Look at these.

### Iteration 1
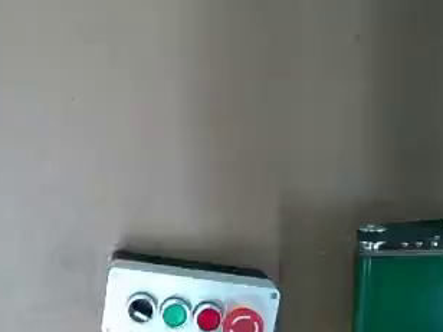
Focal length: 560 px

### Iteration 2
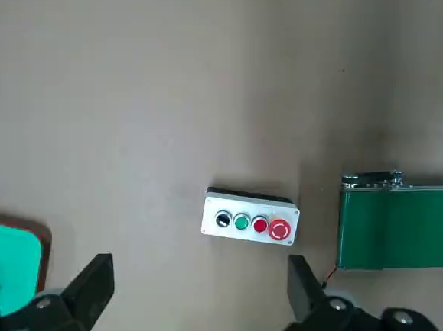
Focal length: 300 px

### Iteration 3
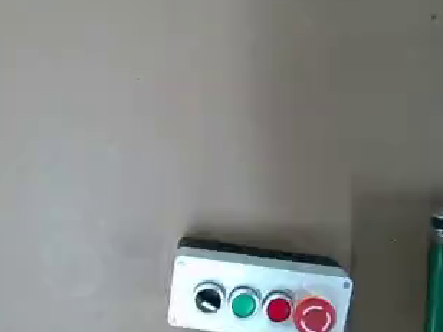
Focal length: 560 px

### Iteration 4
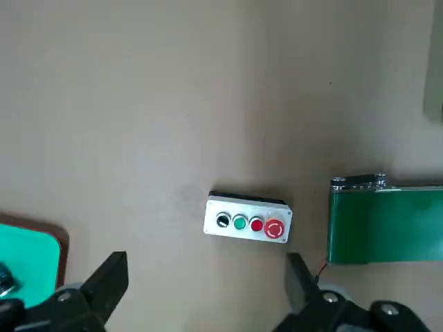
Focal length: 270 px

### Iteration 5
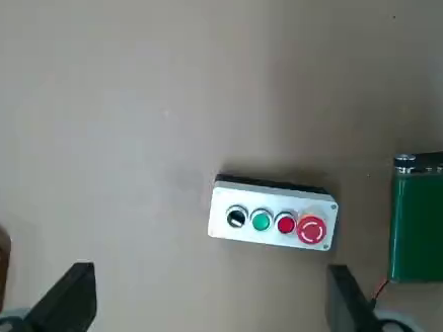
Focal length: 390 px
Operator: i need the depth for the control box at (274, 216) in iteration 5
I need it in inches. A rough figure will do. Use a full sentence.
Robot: The image puts the control box at (274, 216) in iteration 5 at a depth of 21 inches.
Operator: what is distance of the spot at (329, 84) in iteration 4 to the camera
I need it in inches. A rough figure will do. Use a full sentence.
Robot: The spot at (329, 84) in iteration 4 is at a depth of 22 inches.
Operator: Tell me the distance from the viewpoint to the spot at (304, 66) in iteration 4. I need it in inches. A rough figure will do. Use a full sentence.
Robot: From the lens, the spot at (304, 66) in iteration 4 is about 21 inches away.
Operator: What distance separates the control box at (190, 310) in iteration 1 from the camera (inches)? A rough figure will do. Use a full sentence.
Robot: Seen from the camera, the control box at (190, 310) in iteration 1 lies at a depth of 21 inches.
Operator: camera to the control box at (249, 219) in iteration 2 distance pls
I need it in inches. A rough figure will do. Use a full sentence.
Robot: From the lens, the control box at (249, 219) in iteration 2 is about 21 inches away.
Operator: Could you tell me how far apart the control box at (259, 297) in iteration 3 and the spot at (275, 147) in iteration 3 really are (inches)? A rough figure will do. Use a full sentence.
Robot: The actual distance between the control box at (259, 297) in iteration 3 and the spot at (275, 147) in iteration 3 is close to 6 inches.
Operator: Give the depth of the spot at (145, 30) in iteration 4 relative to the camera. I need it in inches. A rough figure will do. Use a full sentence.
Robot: The distance between the lens and the spot at (145, 30) in iteration 4 is 21 inches.
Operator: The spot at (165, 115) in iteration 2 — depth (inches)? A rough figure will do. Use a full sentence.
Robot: The range from the camera to the spot at (165, 115) in iteration 2 is 22 inches.
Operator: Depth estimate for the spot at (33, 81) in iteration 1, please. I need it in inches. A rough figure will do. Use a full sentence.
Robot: The spot at (33, 81) in iteration 1 has a depth from the camera of 22 inches.
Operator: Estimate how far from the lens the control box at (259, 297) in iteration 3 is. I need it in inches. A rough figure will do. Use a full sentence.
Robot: The control box at (259, 297) in iteration 3 has a depth from the camera of 21 inches.
